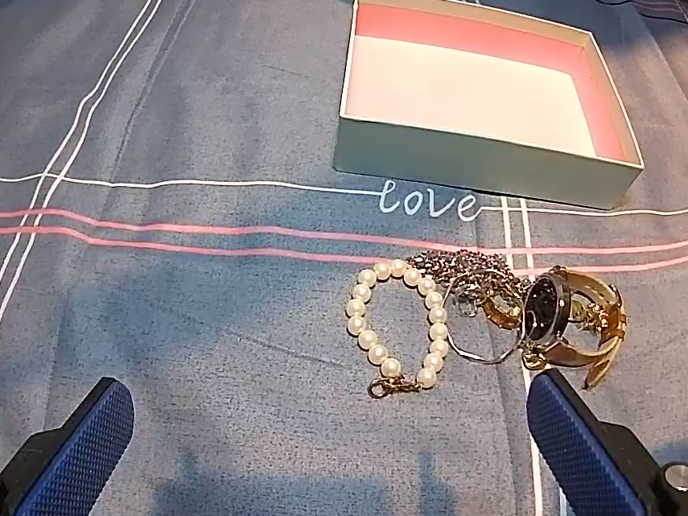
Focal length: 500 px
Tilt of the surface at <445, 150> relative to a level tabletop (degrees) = 89°
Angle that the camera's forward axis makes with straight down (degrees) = 31°
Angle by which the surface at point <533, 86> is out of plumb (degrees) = 86°
